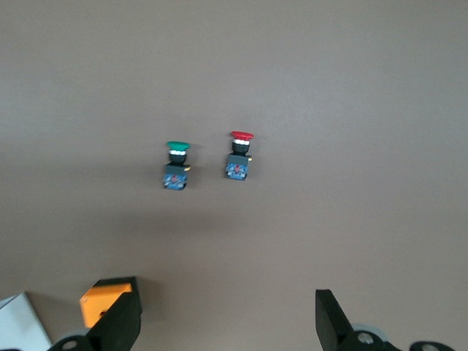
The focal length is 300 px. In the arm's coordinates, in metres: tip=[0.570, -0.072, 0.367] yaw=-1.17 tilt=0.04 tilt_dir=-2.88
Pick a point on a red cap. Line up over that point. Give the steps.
Red cap: pixel (242, 135)
Where the gripper would land: (240, 188)
Offset right in the picture ≈ 0.006 m
Offset up in the picture ≈ 0.092 m
Picture right, in the arm's axes = (cos(yaw), sin(yaw)) = (cos(-1.17), sin(-1.17)) = (0.390, -0.921)
Picture up, in the arm's axes = (-sin(yaw), cos(yaw)) = (0.921, 0.390)
Move = offset right * picture right + offset up * picture up = 0.006 * (0.390, -0.921) + 0.092 * (0.921, 0.390) = (0.087, 0.030) m
Goal = tip + move = (0.570, -0.072) + (0.087, 0.030) = (0.657, -0.042) m
Length of the move = sqrt(0.087^2 + 0.030^2) = 0.092 m
Already lined up (within 0.02 m)? 0.092 >= 0.02, so no
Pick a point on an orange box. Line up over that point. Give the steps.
Orange box: pixel (99, 299)
Where the gripper would land: (240, 188)
Offset right in the picture ≈ -0.238 m
Offset up in the picture ≈ -0.174 m
Picture right, in the arm's axes = (cos(yaw), sin(yaw)) = (cos(-1.17), sin(-1.17)) = (0.390, -0.921)
Picture up, in the arm's axes = (-sin(yaw), cos(yaw)) = (0.921, 0.390)
Move = offset right * picture right + offset up * picture up = -0.238 * (0.390, -0.921) + (-0.174) * (0.921, 0.390) = (-0.253, 0.151) m
Goal = tip + move = (0.570, -0.072) + (-0.253, 0.151) = (0.317, 0.079) m
Length of the move = sqrt((-0.253)^2 + 0.151^2) = 0.295 m
Already lined up (within 0.02 m)? 0.295 >= 0.02, so no
